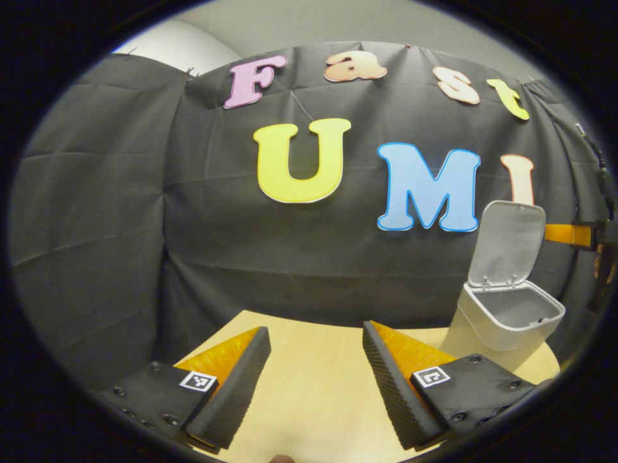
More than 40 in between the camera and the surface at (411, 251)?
No.
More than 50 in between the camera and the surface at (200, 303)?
No.
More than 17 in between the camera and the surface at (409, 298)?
Yes.
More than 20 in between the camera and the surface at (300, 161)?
Yes.
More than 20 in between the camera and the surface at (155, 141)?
Yes.
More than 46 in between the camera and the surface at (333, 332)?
No.
